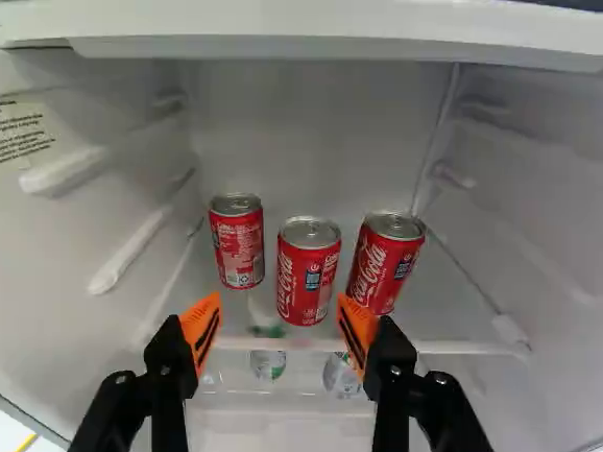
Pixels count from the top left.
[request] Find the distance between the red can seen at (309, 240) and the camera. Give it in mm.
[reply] About 213 mm.
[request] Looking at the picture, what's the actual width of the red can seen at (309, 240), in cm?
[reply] Maybe 5.2 cm.
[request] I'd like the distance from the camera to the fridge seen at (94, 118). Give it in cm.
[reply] About 18.8 cm from the camera.
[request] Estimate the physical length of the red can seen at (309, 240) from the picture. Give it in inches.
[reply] About 4.4 in.
